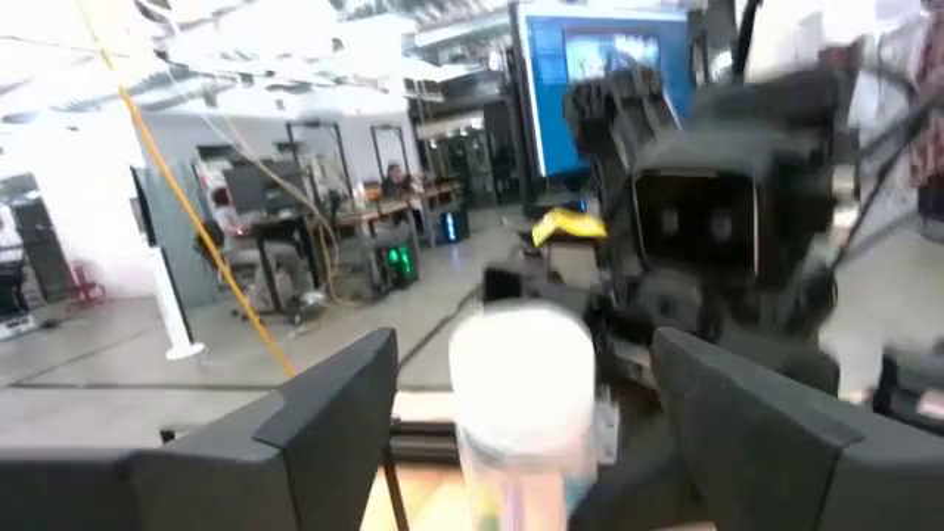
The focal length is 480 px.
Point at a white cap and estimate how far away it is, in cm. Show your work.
Pixel: (522, 344)
Edge pixels: (452, 378), (593, 378)
Size in the image = 593 - 452 = 141 px
Physical size ≈ 3.2 cm
Distance = focal length × physical size / size in the image = 480 × 3.2 / 141 = 10.9 cm
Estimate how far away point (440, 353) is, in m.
3.09
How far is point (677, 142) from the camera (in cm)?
18.0
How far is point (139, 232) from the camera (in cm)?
536.7
